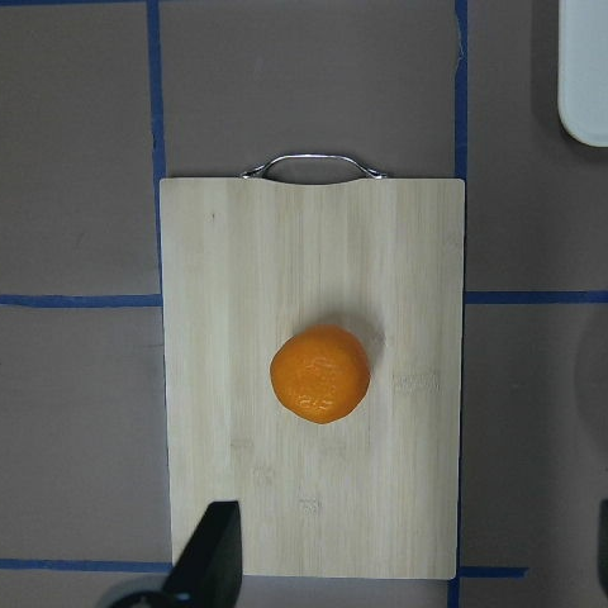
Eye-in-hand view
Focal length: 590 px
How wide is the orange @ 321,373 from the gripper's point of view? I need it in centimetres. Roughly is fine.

7 cm

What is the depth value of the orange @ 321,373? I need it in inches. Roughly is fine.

16 in

